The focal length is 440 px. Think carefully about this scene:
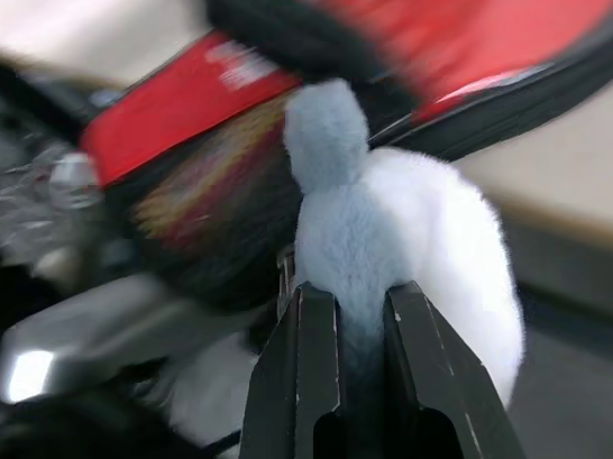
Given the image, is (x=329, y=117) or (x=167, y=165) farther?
(x=167, y=165)

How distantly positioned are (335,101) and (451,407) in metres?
0.064

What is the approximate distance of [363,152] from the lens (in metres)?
0.097

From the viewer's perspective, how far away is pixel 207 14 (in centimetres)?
15.0

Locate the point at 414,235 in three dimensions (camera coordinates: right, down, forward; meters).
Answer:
(0.021, 0.001, 0.088)

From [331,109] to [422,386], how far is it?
5.8 cm

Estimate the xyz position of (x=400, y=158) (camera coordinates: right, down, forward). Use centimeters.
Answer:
(2.2, -1.6, 10.4)

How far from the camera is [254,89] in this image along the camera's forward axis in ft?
0.588

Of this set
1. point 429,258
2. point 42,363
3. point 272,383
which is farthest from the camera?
point 42,363

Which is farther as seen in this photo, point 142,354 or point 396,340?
point 142,354

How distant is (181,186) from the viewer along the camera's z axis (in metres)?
0.176

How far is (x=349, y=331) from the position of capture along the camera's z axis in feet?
0.255

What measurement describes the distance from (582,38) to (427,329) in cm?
13.6

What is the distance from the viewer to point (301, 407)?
6.0 centimetres

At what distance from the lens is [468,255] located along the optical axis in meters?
0.097

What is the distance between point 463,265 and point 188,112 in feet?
0.450

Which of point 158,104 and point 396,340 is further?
point 158,104

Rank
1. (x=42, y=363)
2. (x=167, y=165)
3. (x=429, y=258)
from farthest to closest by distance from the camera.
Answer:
(x=42, y=363) > (x=167, y=165) > (x=429, y=258)

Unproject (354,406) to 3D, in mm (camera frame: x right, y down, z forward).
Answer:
(8, 31, 76)

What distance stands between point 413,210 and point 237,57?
0.430 feet

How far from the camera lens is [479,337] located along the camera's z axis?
0.313 feet

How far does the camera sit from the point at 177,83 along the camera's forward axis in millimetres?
196

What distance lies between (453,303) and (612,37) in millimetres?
122
